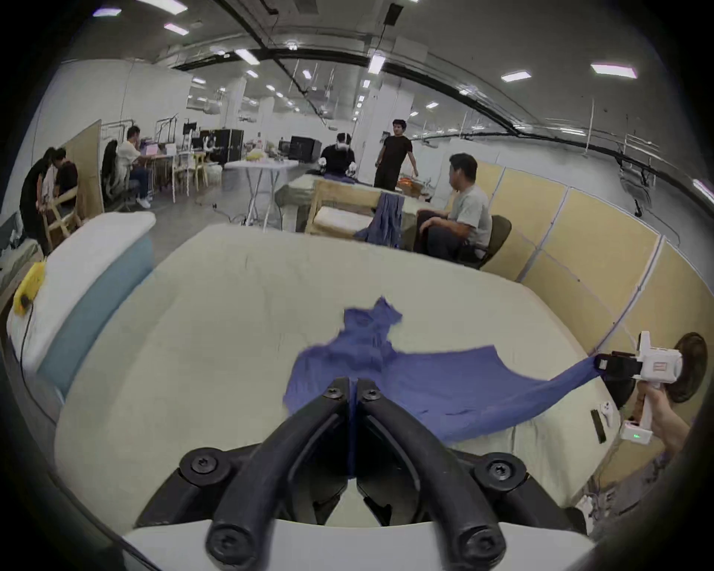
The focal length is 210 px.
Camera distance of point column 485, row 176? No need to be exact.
223 cm
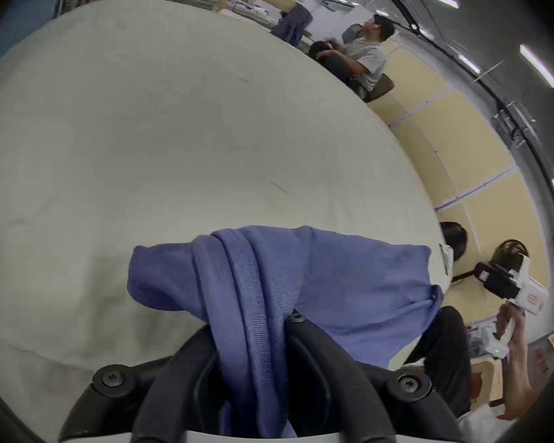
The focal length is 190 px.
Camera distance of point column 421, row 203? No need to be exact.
73 cm
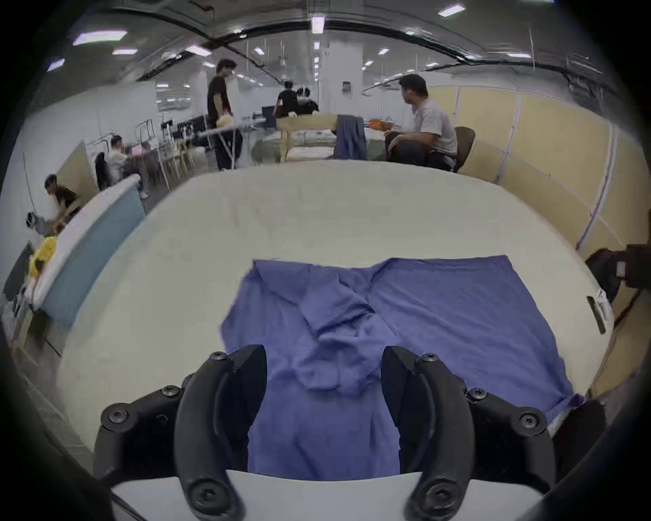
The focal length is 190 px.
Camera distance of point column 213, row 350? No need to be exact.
22 cm
